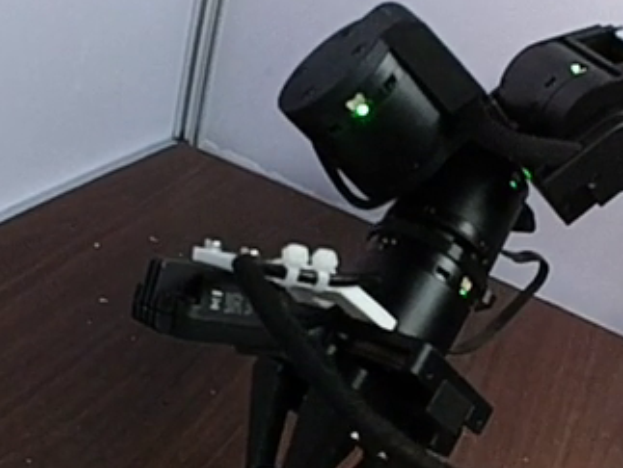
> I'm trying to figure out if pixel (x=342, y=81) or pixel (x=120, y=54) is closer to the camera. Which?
pixel (x=342, y=81)
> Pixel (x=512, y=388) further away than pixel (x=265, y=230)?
No
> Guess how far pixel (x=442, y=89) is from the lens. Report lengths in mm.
257
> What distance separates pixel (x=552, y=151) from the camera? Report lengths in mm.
249
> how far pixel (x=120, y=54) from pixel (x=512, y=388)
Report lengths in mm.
561
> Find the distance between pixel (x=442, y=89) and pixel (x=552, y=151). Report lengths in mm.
51
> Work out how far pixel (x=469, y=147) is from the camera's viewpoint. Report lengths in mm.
278
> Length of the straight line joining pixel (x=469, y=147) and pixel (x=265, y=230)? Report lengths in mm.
446
